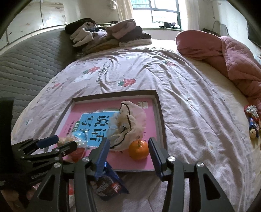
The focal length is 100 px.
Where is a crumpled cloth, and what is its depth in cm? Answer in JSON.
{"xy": [130, 125], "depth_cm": 18.5}
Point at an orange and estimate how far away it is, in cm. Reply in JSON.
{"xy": [139, 149], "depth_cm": 16.9}
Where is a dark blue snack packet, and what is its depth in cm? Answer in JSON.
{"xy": [109, 183], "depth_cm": 12.3}
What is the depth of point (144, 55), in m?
0.56
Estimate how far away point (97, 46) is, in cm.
96.8
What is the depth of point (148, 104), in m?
0.28
